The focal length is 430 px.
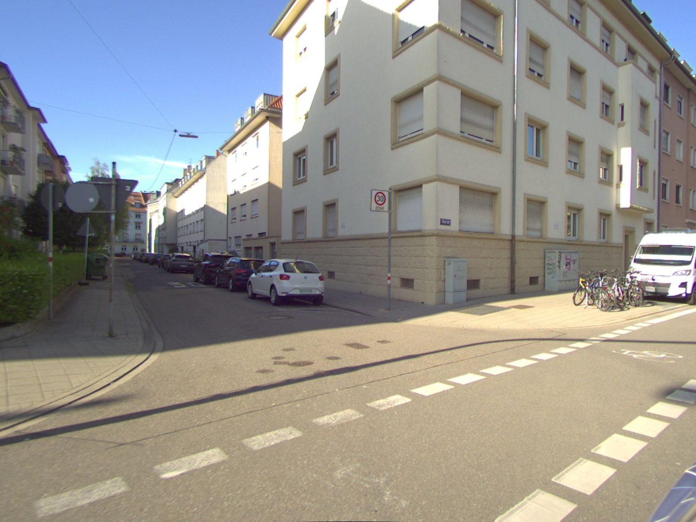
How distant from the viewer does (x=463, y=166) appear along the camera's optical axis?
13972 mm

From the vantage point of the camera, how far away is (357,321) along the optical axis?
10.2 metres

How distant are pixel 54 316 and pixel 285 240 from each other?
15152 mm

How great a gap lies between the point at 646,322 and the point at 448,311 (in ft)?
14.7

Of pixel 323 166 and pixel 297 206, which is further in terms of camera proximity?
pixel 297 206

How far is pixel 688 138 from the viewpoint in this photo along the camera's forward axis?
1235 inches

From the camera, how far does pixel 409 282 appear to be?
14550mm

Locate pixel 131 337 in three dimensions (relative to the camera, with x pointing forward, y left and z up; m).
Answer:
(8.31, 4.14, -1.40)

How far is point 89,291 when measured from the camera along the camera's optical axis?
1625 centimetres

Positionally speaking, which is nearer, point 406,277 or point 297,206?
point 406,277

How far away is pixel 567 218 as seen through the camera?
18.8 metres

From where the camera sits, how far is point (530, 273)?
16839 millimetres

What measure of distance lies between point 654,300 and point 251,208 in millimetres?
30681

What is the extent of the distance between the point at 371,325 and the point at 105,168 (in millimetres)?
81361

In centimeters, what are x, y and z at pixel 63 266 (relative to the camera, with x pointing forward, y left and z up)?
(1309, 856, -16)

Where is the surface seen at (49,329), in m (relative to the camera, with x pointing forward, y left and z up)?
(8.33, 5.70, -1.26)

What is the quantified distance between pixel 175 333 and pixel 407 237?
823cm

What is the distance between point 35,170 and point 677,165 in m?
53.5

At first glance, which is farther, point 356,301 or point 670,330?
point 356,301

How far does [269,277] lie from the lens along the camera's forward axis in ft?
45.4

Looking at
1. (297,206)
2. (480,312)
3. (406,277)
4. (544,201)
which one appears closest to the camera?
(480,312)

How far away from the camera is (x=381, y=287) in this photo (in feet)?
52.2

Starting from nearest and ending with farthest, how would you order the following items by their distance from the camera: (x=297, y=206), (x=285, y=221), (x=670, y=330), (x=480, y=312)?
(x=670, y=330), (x=480, y=312), (x=297, y=206), (x=285, y=221)
